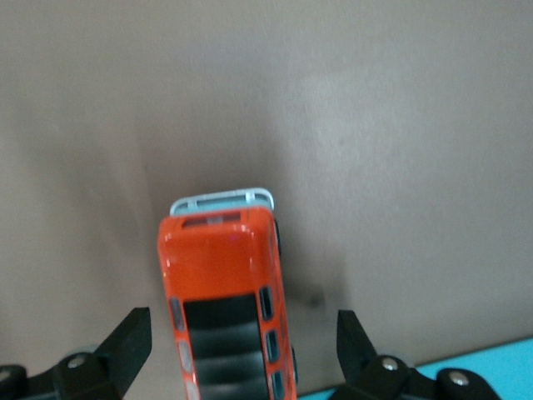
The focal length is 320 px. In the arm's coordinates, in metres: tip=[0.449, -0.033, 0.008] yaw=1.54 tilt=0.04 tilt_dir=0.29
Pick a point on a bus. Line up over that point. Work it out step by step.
Bus: at (226, 301)
Where the gripper would land: (247, 318)
Error right in the picture ≈ -0.005 m
Error up in the picture ≈ 0.028 m
Picture right, in the arm's axes = (cos(yaw), sin(yaw)) = (cos(1.54), sin(1.54)) = (0.031, 1.000)
Picture up, in the arm's axes = (-sin(yaw), cos(yaw)) = (-1.000, 0.031)
Move = error right * picture right + error up * picture up = -0.005 * (0.031, 1.000) + 0.028 * (-1.000, 0.031) = (-0.028, -0.004) m
New position = tip + move = (0.449, -0.033) + (-0.028, -0.004) = (0.421, -0.037) m
Distance to move = sqrt((-0.028)^2 + (-0.004)^2) = 0.028 m
Lined up to begin with (within 0.02 m)? 0.028 >= 0.02, so no
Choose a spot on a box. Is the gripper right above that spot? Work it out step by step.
Box: at (498, 365)
Where the gripper would land: (247, 318)
Error right in the picture ≈ 0.135 m
Error up in the picture ≈ -0.033 m
Picture right, in the arm's axes = (cos(yaw), sin(yaw)) = (cos(1.54), sin(1.54)) = (0.031, 1.000)
Picture up, in the arm's axes = (-sin(yaw), cos(yaw)) = (-1.000, 0.031)
Move = error right * picture right + error up * picture up = 0.135 * (0.031, 1.000) + (-0.033) * (-1.000, 0.031) = (0.037, 0.134) m
New position = tip + move = (0.449, -0.033) + (0.037, 0.134) = (0.486, 0.101) m
Distance to move = sqrt(0.037^2 + 0.134^2) = 0.139 m
Lined up (within 0.02 m)? 0.139 >= 0.02, so no
